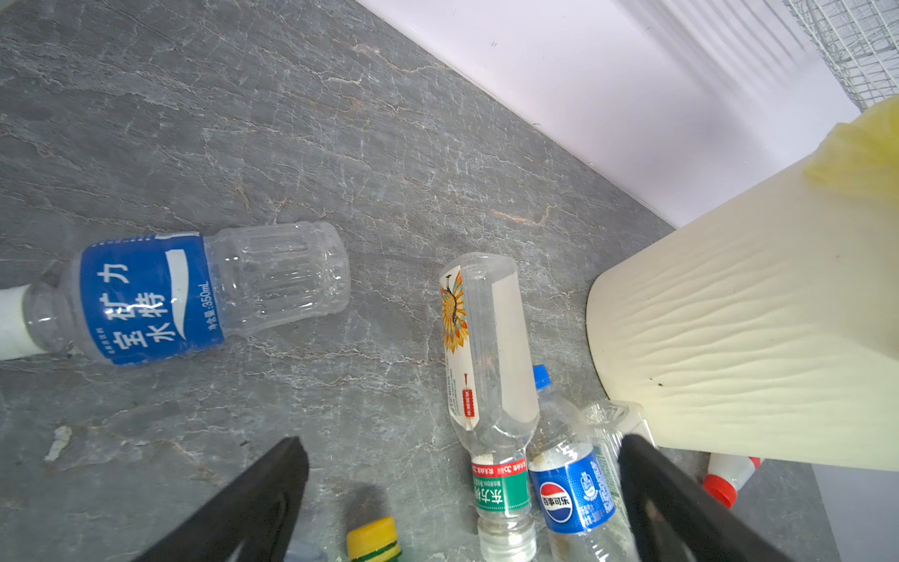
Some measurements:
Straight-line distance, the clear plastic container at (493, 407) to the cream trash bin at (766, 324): 21 cm.
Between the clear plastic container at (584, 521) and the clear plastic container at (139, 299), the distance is 31 cm.
